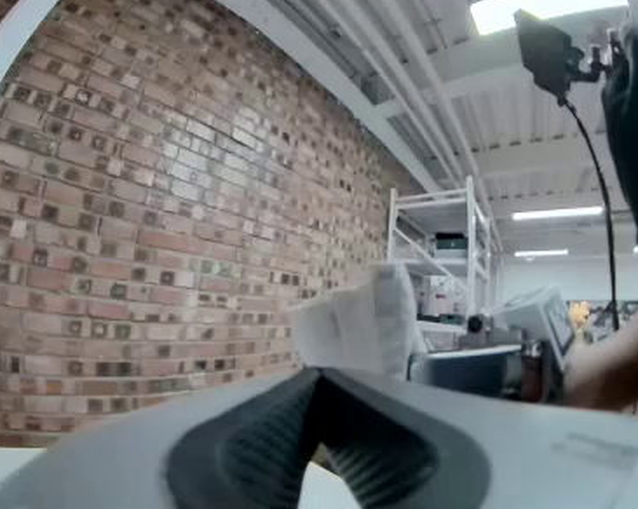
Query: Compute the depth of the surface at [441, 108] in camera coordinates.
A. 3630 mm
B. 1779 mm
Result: B
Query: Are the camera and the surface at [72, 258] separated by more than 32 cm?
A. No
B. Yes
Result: B
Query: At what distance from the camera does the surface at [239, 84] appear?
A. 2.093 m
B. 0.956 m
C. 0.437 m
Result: B
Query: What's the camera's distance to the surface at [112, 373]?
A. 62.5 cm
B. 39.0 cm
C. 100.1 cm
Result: A
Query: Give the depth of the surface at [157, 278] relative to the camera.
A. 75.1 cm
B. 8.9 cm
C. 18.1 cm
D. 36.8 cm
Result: A
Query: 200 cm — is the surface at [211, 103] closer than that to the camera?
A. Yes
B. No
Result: A
